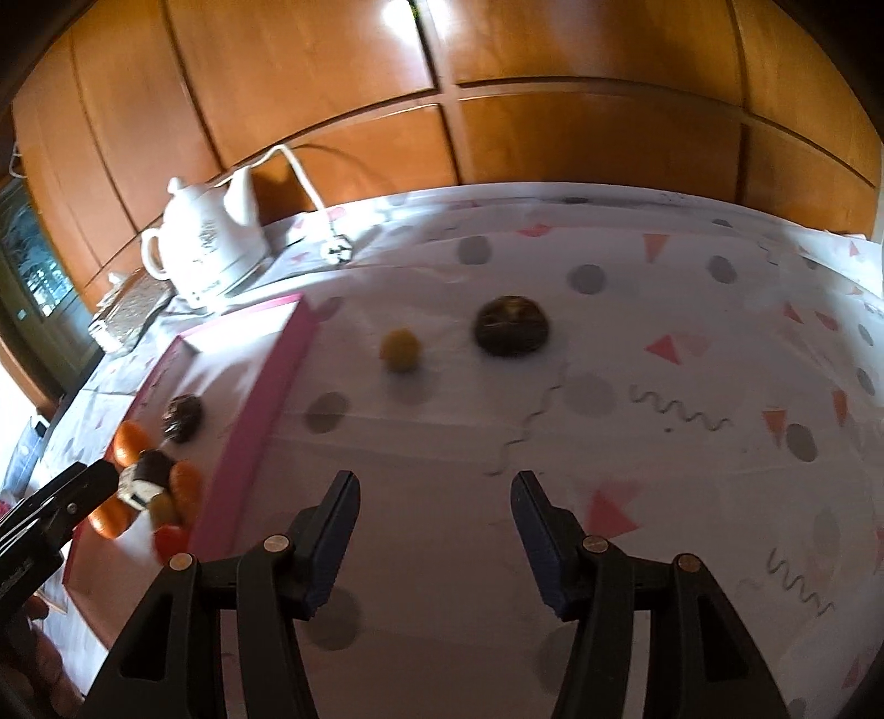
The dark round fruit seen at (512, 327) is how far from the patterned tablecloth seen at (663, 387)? Roughly 0.100 meters.
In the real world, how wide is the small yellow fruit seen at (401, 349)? Roughly 0.026 meters.
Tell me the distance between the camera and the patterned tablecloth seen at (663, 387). Roughly 0.168 meters.
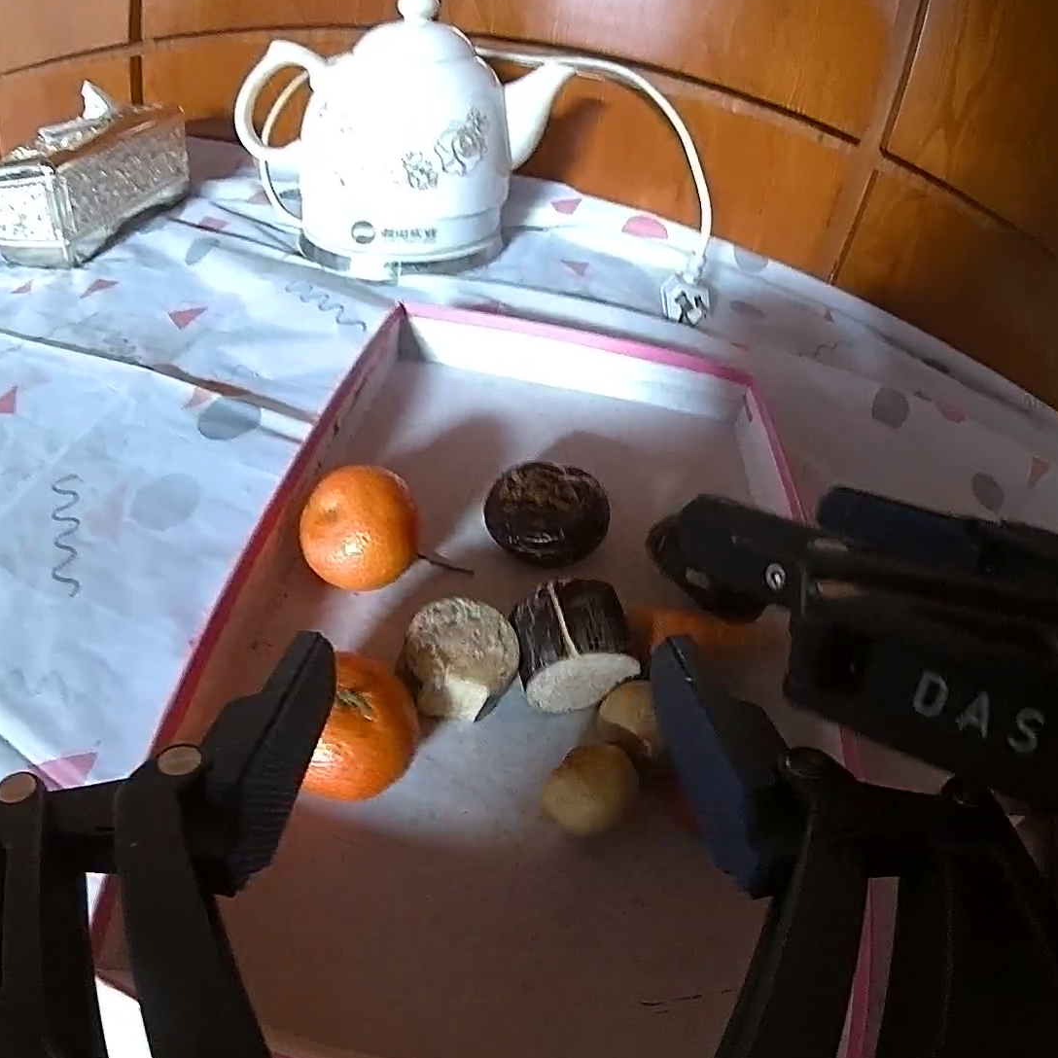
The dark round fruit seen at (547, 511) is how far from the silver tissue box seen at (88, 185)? Roughly 0.439 meters.
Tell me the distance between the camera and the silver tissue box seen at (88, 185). Roughly 0.348 meters.
